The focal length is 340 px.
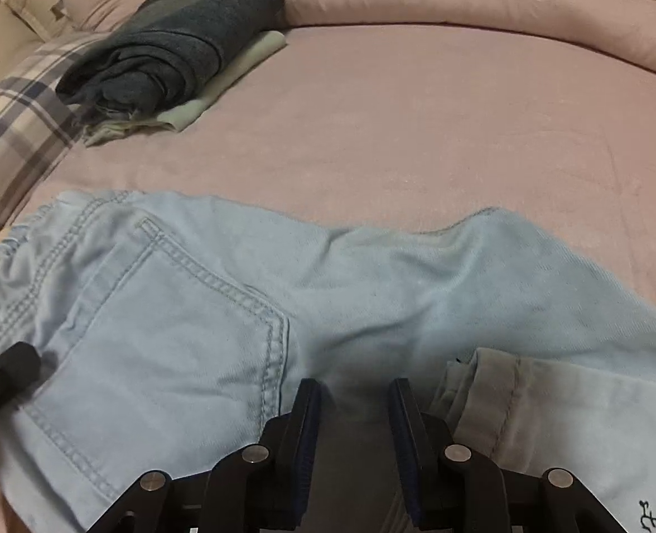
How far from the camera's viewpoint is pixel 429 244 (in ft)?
0.425

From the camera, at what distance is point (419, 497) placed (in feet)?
0.195

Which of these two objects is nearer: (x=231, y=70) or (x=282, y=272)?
(x=282, y=272)

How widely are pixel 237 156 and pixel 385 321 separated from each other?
0.508 ft

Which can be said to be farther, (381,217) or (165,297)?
(381,217)

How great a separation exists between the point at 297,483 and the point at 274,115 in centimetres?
23.3

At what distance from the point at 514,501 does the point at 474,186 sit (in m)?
0.133

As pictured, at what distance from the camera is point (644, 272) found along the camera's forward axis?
102 millimetres

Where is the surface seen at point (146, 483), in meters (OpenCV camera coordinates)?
(-0.043, 0.048, 0.060)

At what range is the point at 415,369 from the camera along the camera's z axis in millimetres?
106

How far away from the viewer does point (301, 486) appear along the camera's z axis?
0.066 m

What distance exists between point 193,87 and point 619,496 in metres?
0.364

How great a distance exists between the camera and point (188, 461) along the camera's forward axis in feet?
0.331

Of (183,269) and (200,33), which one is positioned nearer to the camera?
(183,269)

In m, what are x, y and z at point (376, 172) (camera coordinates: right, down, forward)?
(0.024, -0.048, 0.169)

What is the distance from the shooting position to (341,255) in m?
0.133

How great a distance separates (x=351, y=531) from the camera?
8.4 cm

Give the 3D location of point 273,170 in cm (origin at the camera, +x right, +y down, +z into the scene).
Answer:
(-3.2, -5.5, 19.2)

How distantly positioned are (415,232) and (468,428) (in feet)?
0.266

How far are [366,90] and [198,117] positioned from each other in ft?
0.491

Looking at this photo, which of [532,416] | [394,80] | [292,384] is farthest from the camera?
[394,80]

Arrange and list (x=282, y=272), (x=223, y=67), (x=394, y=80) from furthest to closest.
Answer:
(x=223, y=67) → (x=394, y=80) → (x=282, y=272)

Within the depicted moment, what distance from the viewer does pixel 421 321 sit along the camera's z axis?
112mm
